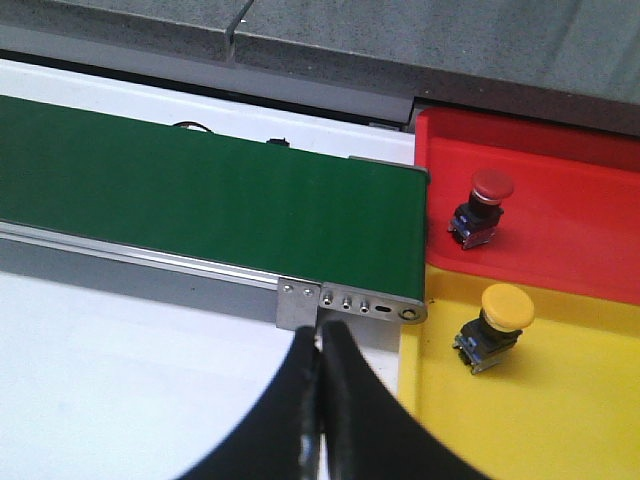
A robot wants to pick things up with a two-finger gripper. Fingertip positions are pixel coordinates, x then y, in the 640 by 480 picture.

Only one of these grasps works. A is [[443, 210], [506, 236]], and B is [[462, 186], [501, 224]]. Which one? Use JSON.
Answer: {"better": "B", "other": "slips"}

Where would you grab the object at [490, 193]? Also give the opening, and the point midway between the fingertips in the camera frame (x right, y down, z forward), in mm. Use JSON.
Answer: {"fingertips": [[453, 192], [513, 216]], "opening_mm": 59, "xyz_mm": [158, -23, 468]}

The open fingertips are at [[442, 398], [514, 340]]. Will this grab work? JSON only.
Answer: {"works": false, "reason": "finger_hits_object"}

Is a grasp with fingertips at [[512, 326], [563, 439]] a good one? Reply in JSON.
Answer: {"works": false, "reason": "finger_hits_object"}

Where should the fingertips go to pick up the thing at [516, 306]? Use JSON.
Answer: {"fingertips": [[460, 303], [532, 349]]}

